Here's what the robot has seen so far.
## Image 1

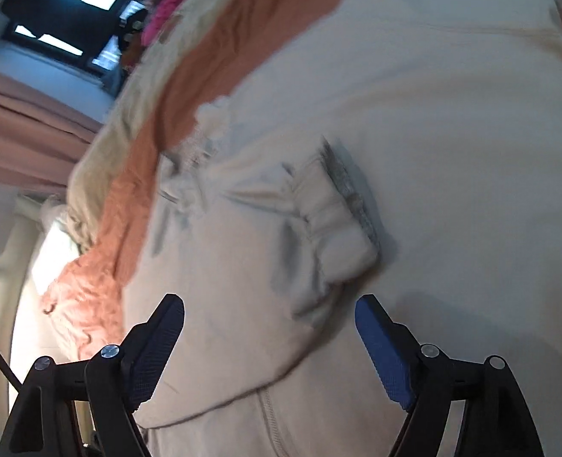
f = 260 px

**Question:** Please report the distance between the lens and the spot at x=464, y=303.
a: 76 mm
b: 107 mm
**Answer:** b

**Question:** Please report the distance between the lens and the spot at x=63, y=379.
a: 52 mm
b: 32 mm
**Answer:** a

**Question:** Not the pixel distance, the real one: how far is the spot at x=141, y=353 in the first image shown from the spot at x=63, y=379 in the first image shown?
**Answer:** 30 mm.

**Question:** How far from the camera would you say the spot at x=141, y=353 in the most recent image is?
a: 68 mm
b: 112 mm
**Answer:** a

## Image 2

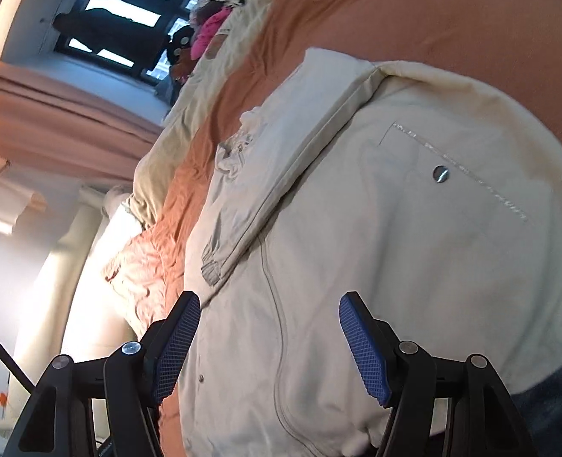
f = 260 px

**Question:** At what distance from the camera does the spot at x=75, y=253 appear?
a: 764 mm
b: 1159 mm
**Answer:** b

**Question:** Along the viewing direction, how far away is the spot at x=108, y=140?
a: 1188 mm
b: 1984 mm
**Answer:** a

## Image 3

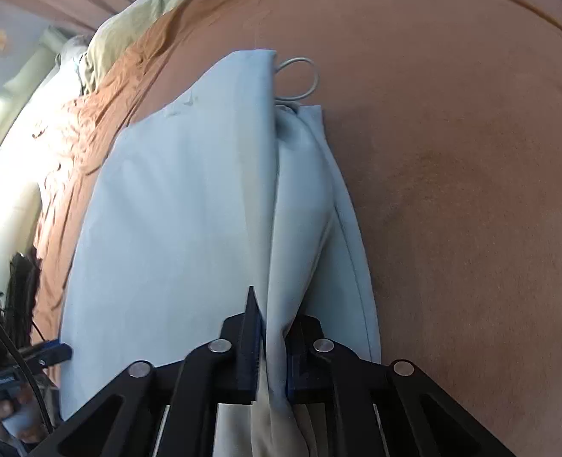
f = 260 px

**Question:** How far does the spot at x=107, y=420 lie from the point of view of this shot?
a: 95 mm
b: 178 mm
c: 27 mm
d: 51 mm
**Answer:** d

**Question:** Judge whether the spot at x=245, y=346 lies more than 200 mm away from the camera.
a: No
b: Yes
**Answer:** a

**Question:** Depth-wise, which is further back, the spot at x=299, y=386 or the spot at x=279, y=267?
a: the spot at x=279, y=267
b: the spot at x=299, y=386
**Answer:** a

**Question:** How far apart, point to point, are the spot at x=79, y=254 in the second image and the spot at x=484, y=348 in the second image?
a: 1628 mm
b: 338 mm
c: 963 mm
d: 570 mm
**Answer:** a

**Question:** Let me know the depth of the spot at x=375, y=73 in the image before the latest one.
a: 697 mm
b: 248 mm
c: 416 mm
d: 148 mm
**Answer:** b

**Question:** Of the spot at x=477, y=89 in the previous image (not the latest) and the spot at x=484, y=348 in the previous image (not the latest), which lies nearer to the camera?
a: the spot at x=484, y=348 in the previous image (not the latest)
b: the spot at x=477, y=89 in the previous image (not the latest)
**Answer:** a

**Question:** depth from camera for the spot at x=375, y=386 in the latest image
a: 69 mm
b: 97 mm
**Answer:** a

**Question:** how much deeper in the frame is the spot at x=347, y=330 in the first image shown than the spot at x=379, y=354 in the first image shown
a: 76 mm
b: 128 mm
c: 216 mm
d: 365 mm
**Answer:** a

